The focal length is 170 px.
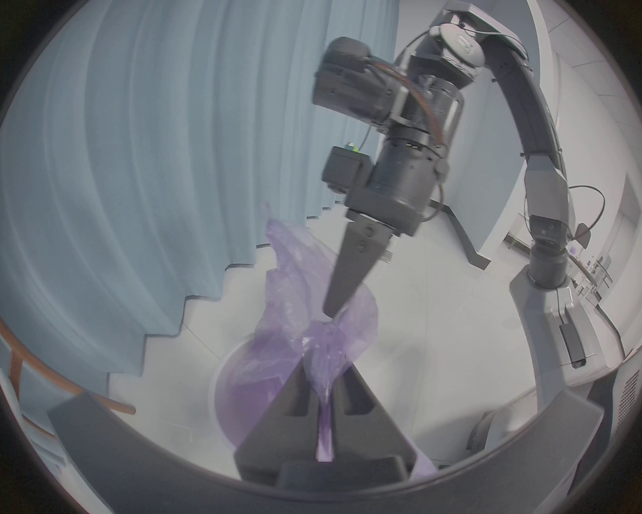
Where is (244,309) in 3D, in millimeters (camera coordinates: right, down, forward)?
(-266, 181, 558)

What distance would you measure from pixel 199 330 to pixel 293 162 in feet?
2.411

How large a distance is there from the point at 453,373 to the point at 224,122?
3.442 feet

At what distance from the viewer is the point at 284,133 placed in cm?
53.6

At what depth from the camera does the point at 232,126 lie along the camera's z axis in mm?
373

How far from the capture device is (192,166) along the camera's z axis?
32.2 centimetres

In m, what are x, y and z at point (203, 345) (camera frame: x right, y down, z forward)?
(-0.360, 0.270, 0.431)

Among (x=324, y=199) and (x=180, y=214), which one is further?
(x=324, y=199)

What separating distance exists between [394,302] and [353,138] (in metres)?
1.119

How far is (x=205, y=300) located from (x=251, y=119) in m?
0.613

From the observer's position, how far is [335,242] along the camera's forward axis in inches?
37.33

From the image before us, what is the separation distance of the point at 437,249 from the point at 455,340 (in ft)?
2.305

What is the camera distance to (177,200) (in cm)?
31.1

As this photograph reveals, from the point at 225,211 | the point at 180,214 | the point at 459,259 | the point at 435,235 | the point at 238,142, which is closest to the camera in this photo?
the point at 180,214

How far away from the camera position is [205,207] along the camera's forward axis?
16.98 inches

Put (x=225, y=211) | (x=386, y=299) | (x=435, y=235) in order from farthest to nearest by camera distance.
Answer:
(x=435, y=235) > (x=386, y=299) > (x=225, y=211)

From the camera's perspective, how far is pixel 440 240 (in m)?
1.172

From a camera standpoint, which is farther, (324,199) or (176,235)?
(324,199)

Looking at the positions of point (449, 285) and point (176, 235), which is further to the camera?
point (449, 285)

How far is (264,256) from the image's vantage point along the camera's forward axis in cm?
78.1

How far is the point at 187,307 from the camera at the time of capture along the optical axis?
517mm

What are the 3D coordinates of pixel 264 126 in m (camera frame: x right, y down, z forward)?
(-0.192, -0.442, 0.486)

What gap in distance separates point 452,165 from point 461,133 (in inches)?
14.79
